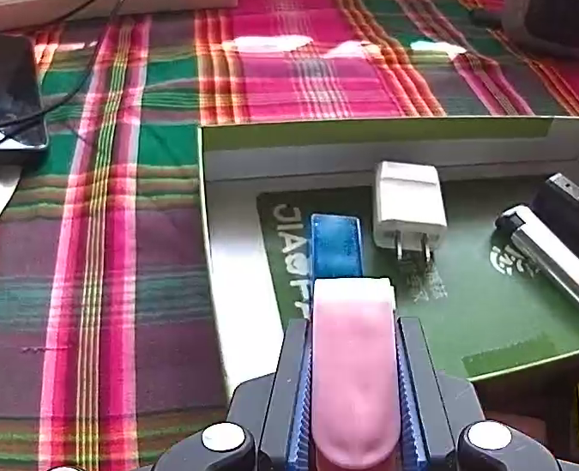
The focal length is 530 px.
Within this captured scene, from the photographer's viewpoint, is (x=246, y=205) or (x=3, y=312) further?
(x=246, y=205)

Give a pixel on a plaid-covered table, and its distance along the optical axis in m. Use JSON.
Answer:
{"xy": [75, 302], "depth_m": 0.218}

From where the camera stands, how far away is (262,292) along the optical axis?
0.744 ft

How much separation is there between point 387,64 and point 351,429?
32.7cm

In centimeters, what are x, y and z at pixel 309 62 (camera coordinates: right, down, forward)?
(1.3, -12.2, 36.1)

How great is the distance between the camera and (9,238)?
0.238 metres

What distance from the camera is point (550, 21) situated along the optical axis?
398 mm

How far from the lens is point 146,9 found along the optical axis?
408mm

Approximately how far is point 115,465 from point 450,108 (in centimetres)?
29.7

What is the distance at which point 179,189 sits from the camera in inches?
10.54

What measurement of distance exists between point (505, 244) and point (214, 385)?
0.160m

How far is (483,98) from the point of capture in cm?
35.7

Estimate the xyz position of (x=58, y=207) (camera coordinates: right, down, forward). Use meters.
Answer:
(-0.119, -0.013, 0.253)

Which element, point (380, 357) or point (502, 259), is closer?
point (380, 357)

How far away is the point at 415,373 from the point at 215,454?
0.135ft

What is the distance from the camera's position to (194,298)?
22.4cm

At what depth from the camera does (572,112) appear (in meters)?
0.360

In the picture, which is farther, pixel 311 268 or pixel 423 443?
pixel 311 268
